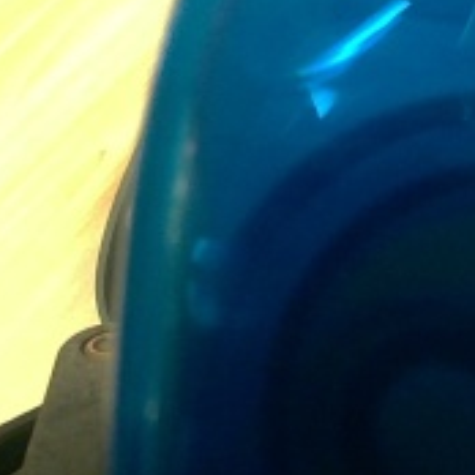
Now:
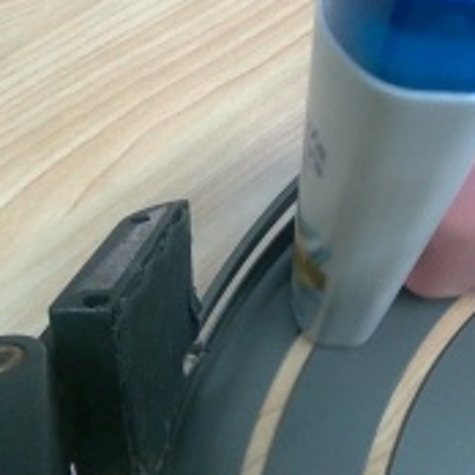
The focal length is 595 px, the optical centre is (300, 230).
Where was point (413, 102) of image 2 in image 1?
moved
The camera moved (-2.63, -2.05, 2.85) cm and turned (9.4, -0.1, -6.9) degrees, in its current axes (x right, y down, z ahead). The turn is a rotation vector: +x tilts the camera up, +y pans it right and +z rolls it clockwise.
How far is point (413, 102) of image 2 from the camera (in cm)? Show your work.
In image 1: it moved, so can't triangulate
Depth by eye ≈ 9.8 cm
